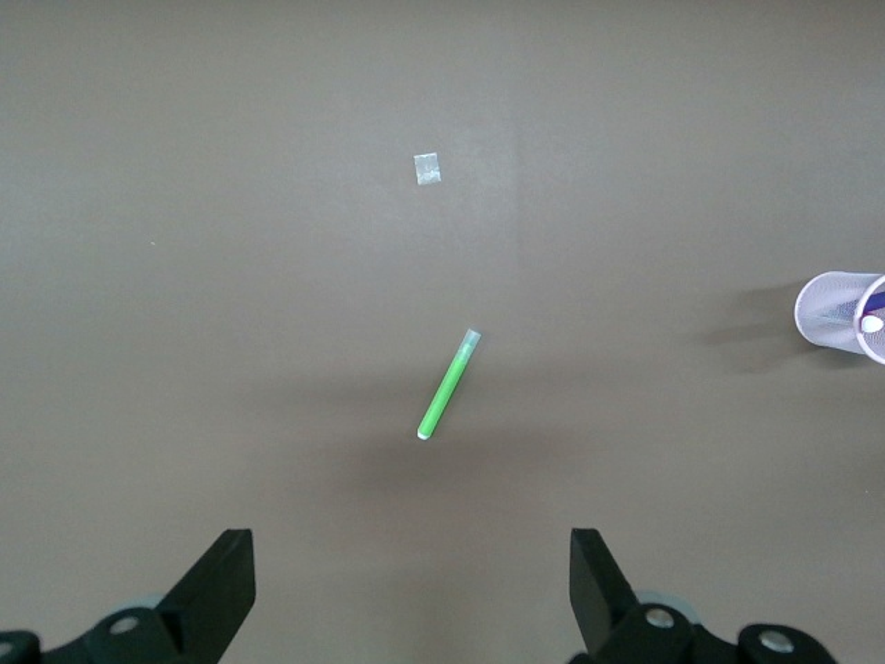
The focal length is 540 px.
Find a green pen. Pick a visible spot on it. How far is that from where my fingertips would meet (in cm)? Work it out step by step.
Where the fingertips would meet: at (413, 540), depth: about 16.4 cm
Green pen: at (459, 363), depth: about 57.6 cm
Ahead = object depth - fingertip depth = 57.6 - 16.4 = 41.2 cm
Right of the fingertips: about 2.4 cm
Down from the fingertips: about -3.5 cm
Distance = sqrt(ahead^2 + right^2 + down^2) = sqrt(41.2^2 + 2.4^2 + (-3.5)^2) = 41.4 cm
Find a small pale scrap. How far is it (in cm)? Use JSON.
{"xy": [425, 162], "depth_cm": 55.3}
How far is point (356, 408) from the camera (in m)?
0.59
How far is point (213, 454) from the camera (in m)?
0.60
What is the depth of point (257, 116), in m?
0.55
